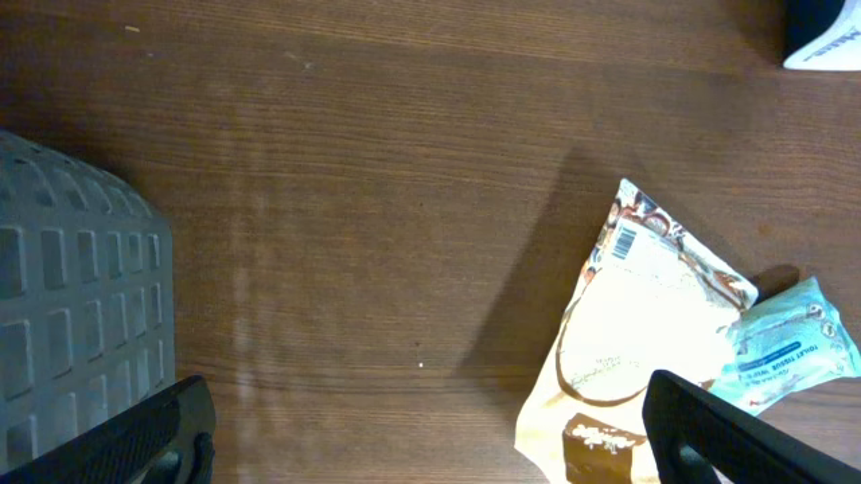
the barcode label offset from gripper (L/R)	right by 14.4cm
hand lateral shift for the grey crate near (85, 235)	left by 17.1cm
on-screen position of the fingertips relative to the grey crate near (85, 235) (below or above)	below
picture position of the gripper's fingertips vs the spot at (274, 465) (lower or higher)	higher
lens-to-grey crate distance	21.4cm
